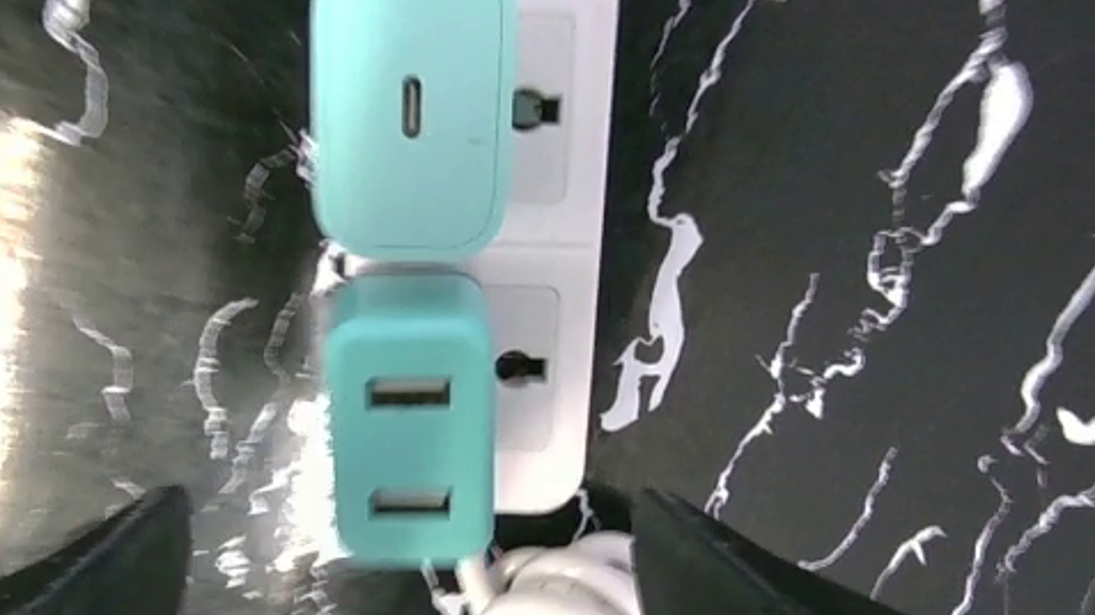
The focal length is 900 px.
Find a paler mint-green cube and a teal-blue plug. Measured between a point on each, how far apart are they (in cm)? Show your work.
Paler mint-green cube: pixel (407, 99), depth ~ 12.3 cm
Teal-blue plug: pixel (407, 425), depth ~ 13.6 cm
Gap across the image ~ 4.5 cm
Depth gap = 13.6 - 12.3 = 1.3 cm
Distance = sqrt(gap across the image**2 + depth gap**2) = sqrt(4.5**2 + 1.3**2) = 4.7 cm
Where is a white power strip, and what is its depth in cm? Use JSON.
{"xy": [552, 177], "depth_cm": 16.6}
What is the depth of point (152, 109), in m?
0.193
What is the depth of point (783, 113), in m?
0.192
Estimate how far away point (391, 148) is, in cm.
12.5
